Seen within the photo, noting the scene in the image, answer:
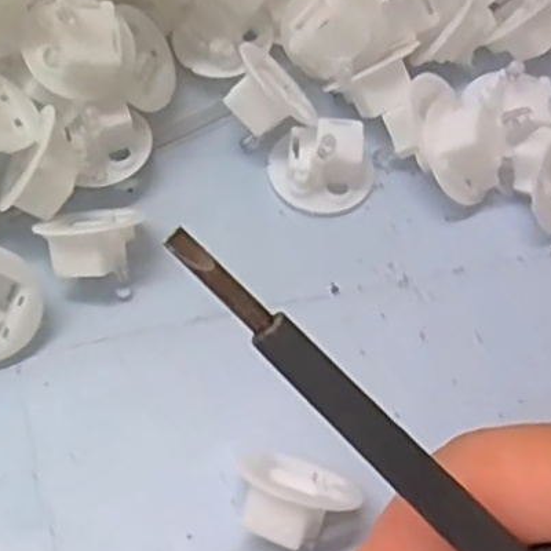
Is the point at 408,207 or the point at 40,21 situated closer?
the point at 40,21

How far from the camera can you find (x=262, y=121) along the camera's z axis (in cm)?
26.5

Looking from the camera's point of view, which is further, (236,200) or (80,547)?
(236,200)

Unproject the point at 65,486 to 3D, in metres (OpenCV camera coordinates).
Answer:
(-0.055, 0.056, 0.226)

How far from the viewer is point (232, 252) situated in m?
0.265

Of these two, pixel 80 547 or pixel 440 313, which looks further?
pixel 440 313

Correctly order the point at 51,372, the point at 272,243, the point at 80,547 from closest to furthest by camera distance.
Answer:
the point at 80,547, the point at 51,372, the point at 272,243

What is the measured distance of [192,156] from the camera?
279 millimetres

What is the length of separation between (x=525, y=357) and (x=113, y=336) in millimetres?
118

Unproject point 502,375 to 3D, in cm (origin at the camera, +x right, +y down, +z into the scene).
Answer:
(6.3, 2.8, 25.0)

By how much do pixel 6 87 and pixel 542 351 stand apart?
172mm

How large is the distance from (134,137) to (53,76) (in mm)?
31

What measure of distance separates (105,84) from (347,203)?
82mm

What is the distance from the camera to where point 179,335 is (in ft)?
0.819

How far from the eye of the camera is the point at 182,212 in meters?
0.270

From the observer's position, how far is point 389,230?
0.884ft

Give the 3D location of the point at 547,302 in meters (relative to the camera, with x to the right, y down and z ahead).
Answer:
(0.080, 0.008, 0.262)

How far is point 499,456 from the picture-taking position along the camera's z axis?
132 mm

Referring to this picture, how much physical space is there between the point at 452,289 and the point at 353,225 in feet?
0.116

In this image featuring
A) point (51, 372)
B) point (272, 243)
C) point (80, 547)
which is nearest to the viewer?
point (80, 547)

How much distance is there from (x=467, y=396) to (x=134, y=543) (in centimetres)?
9.9

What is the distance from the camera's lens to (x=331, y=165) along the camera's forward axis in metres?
0.266

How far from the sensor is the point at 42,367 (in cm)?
24.2
